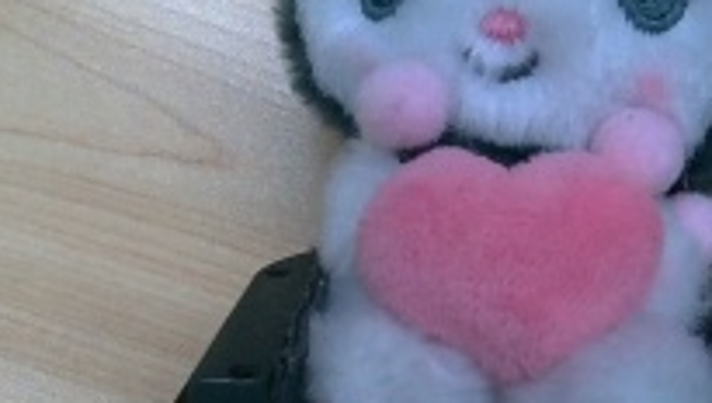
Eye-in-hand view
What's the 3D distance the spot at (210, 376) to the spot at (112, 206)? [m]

0.066 m

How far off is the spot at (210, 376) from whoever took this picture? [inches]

2.8 in

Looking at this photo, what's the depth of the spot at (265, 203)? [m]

0.129 m

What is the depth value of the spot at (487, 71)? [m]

0.076 m

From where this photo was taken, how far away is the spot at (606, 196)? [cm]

6.9 cm

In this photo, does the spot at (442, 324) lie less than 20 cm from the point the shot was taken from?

Yes

